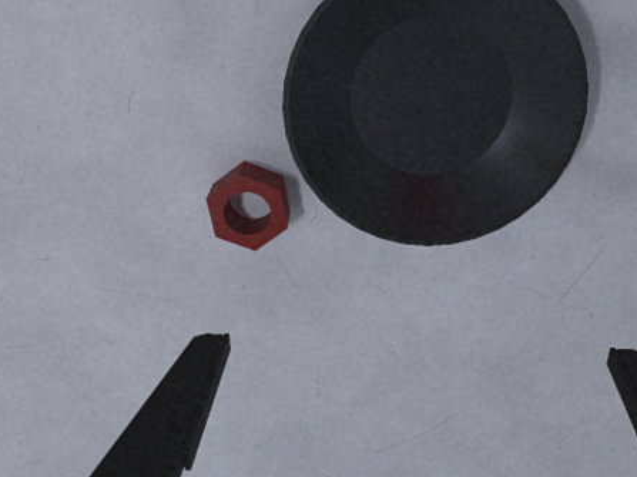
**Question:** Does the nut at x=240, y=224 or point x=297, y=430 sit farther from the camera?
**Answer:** Point x=297, y=430.

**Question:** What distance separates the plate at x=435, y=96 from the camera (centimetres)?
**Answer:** 34.9 centimetres.

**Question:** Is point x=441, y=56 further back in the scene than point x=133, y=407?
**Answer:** No.

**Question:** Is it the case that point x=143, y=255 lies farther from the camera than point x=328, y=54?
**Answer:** Yes.

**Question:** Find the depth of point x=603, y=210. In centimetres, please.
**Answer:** 37.8 centimetres.

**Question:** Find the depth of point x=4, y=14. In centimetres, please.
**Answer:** 34.5 centimetres.

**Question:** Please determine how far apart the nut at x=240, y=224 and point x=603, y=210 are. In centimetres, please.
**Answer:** 20.2 centimetres.

